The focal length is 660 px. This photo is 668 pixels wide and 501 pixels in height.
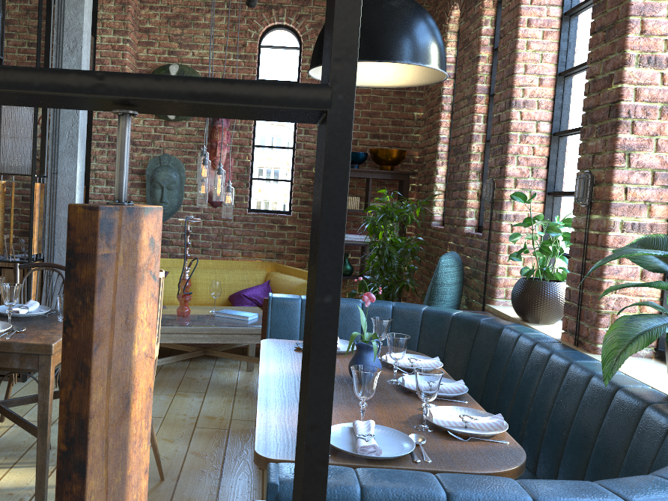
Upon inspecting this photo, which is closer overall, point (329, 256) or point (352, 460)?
point (329, 256)

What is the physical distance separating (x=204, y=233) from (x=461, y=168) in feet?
8.28

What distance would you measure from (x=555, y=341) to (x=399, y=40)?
1.54 meters

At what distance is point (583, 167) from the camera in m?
3.02

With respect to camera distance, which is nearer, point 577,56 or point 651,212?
point 651,212

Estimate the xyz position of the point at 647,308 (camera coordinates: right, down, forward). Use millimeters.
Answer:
(1258, 235, 2838)

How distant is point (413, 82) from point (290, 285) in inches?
124

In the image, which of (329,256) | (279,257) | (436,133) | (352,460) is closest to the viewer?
(329,256)

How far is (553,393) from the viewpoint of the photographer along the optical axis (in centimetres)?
271

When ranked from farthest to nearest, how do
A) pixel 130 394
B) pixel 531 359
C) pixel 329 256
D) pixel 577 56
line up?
pixel 577 56, pixel 531 359, pixel 130 394, pixel 329 256

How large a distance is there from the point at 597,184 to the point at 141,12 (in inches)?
181

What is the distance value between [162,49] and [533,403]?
15.3ft

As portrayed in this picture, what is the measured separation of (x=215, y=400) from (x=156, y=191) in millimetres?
2384

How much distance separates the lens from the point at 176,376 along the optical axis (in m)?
4.84

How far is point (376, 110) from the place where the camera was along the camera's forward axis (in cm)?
620

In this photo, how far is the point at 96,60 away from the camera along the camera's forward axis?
18.3 feet

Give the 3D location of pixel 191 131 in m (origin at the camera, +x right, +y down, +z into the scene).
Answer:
(-1.33, -1.11, 6.04)

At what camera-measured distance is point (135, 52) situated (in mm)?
5852

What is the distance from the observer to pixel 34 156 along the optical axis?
4.25 meters

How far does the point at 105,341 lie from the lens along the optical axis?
0.27 meters

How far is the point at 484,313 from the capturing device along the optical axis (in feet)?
12.8

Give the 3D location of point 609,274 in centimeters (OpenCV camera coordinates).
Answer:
(110, 10, 281)

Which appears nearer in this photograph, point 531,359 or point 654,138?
point 654,138
